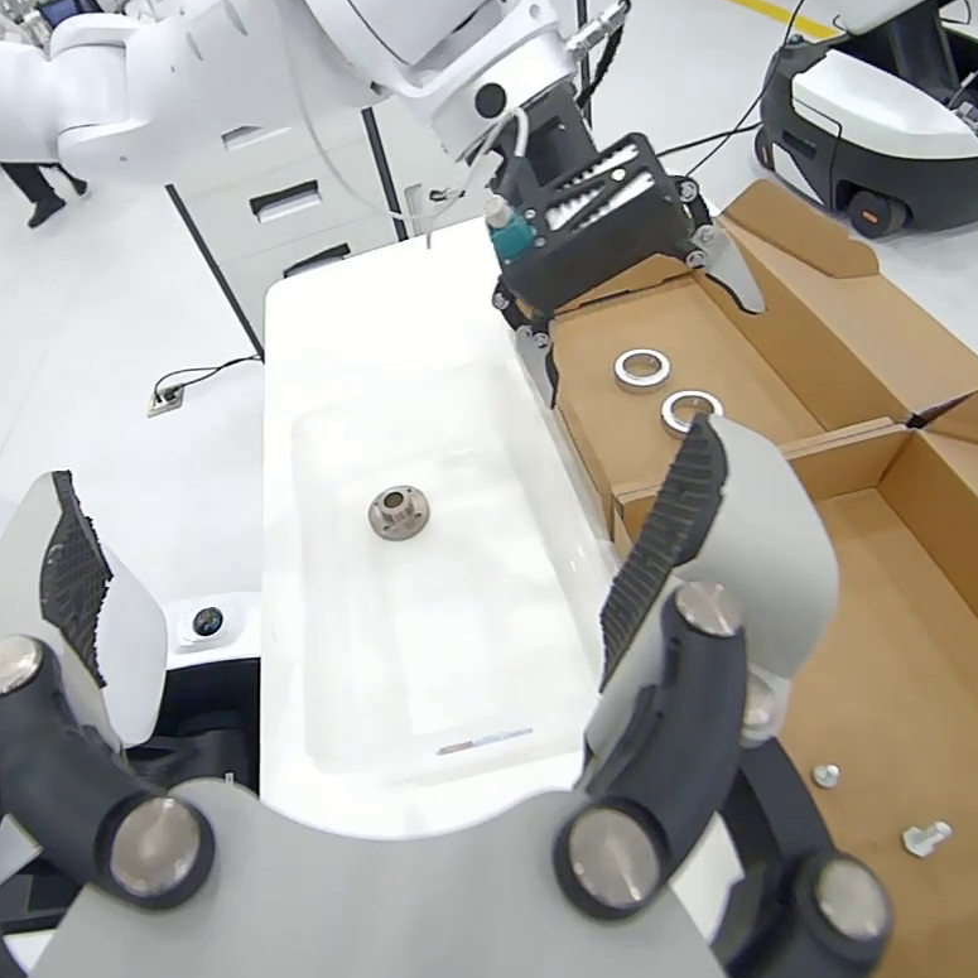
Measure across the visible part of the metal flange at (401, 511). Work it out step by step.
Actual size ≈ 5.5 cm
Opposite edges: (371, 527), (426, 499)
Apparent size = sqrt((426 - 371)^2 + (527 - 499)^2) = 62 px
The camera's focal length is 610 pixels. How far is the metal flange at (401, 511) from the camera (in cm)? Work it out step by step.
Depth = focal length * actual size / apparent size = 610 * 5.5 / 62 = 54.1 cm
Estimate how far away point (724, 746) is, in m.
0.07
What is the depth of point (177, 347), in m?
2.10
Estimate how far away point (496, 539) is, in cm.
51.2
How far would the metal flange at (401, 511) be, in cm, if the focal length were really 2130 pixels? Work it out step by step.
Depth = focal length * actual size / apparent size = 2130 * 5.5 / 62 = 189.0 cm
